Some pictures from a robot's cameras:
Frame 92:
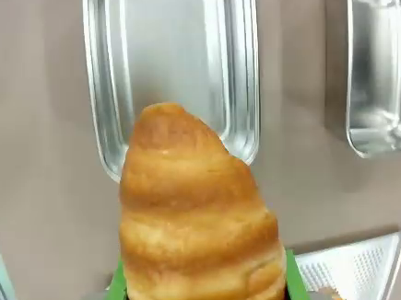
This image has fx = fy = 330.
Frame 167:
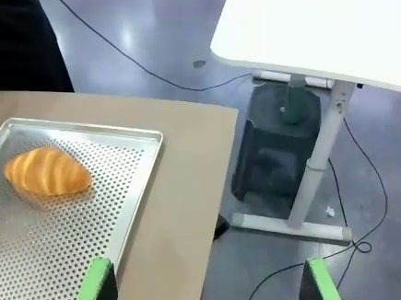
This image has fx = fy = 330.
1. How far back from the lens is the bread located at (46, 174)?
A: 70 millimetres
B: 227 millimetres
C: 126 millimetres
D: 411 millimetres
D
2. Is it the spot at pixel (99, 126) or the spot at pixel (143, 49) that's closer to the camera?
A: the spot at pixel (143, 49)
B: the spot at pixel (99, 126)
B
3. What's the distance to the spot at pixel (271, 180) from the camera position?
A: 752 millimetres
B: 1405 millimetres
B
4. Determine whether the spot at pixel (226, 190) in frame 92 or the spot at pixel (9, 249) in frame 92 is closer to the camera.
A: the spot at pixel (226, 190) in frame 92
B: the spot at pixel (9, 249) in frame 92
A
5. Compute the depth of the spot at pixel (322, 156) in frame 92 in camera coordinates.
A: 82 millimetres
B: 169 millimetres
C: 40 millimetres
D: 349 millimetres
D
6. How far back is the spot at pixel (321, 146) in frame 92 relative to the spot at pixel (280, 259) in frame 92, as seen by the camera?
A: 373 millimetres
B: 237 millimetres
B
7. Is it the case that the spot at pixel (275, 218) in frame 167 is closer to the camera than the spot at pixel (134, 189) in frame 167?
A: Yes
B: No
B
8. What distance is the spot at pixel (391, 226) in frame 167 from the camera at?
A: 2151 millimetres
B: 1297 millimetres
B
